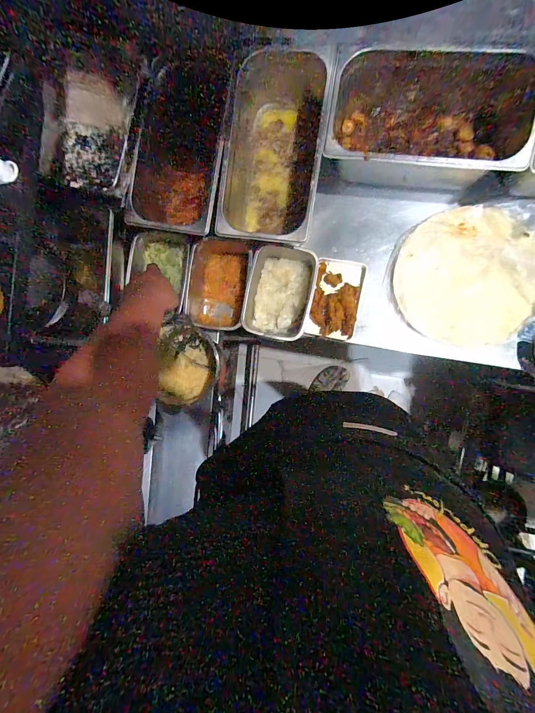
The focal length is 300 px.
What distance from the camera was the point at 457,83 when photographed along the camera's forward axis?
0.514 metres

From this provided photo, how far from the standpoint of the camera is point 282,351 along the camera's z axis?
1.467m

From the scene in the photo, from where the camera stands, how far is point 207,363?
2.247ft

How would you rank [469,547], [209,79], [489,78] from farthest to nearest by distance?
[209,79] > [489,78] > [469,547]

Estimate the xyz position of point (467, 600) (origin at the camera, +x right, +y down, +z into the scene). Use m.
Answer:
(0.131, 0.160, 0.196)

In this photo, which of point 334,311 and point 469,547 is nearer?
point 469,547

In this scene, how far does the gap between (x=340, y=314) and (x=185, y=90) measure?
0.522 m

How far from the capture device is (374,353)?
140.7cm

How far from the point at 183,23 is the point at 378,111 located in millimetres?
378

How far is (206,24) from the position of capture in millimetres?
520

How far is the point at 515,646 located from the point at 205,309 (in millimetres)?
647

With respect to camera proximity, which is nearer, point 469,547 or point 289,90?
point 469,547

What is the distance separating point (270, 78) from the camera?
0.588m

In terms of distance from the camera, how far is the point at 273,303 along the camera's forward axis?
655mm

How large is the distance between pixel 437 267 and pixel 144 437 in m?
0.734

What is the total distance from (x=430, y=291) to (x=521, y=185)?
23.2 cm

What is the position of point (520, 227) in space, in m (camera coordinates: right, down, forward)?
(0.487, -0.248, 0.573)

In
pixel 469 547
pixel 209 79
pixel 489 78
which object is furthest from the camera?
pixel 209 79

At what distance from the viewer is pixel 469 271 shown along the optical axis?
1.944ft

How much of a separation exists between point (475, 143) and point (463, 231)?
0.484ft

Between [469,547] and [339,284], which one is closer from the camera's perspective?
[469,547]

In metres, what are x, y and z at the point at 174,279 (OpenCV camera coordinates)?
(-0.216, -0.180, 0.694)

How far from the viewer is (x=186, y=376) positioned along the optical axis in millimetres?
681
